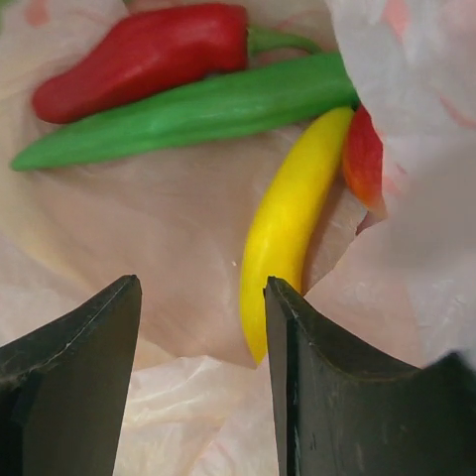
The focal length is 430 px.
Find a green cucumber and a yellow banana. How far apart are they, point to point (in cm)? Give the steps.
Green cucumber: pixel (194, 110), depth ≈ 24.2 cm
Yellow banana: pixel (289, 219), depth ≈ 21.8 cm
Difference across the image ≈ 8.0 cm
Depth difference = 24.2 - 21.8 = 2.4 cm
Distance = √(difference across the image² + depth difference²) = √(8.0² + 2.4²) = 8.4 cm
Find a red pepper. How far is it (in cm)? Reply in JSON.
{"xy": [145, 54], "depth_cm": 23.9}
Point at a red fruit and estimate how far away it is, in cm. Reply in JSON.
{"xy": [364, 153], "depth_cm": 19.3}
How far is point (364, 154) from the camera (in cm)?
19.3
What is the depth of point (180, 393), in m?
0.260
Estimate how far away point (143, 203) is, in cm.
26.9
